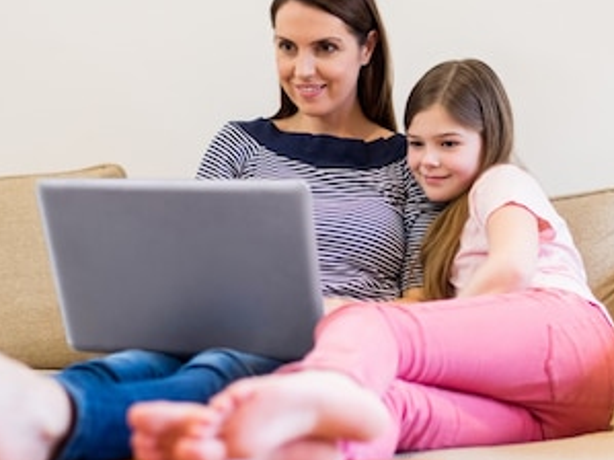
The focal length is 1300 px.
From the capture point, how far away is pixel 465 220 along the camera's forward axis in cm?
205

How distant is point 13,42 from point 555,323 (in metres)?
1.43

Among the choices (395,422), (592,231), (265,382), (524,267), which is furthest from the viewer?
(592,231)

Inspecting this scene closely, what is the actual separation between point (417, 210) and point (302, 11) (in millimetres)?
387

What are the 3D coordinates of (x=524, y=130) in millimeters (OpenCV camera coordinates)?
(431, -197, 2570)

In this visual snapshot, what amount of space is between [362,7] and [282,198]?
890 millimetres

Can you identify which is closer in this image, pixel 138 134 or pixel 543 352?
pixel 543 352

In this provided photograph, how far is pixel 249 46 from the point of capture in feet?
8.57

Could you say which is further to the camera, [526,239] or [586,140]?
[586,140]

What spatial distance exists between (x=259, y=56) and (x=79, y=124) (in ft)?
1.30

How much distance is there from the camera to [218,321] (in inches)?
61.1

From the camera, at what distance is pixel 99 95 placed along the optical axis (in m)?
2.65

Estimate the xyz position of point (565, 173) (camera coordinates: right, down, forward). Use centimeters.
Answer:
(51, -11, 256)

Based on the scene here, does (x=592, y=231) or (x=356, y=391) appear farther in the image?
(x=592, y=231)

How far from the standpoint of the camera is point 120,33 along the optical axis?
2.64m

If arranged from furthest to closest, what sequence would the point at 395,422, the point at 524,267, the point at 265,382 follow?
the point at 524,267, the point at 395,422, the point at 265,382

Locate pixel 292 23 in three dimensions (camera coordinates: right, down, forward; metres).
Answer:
(-0.02, -0.35, 2.20)

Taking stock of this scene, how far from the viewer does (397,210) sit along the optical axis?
7.26 ft

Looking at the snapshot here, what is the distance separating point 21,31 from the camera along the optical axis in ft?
8.74

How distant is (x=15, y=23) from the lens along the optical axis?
8.74 feet

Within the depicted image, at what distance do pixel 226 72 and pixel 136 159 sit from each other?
255 millimetres

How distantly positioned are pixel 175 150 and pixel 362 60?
0.53 meters

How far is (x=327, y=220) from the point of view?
7.07ft
